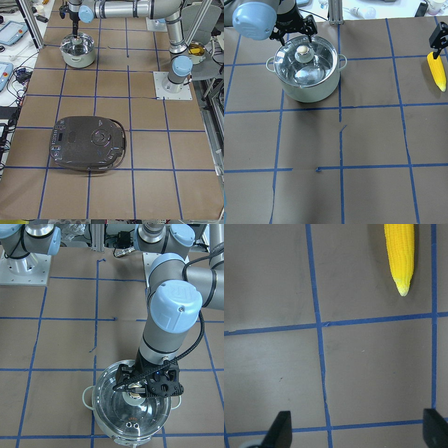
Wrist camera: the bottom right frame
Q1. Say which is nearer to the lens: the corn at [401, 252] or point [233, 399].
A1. The corn at [401, 252]

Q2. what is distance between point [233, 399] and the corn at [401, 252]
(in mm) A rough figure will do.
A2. 464 millimeters

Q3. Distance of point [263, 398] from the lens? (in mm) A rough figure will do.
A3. 486 millimeters

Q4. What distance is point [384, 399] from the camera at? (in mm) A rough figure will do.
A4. 478 millimeters

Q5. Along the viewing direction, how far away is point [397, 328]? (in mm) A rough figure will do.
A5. 445 millimeters

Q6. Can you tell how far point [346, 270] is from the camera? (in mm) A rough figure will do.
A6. 424 millimeters

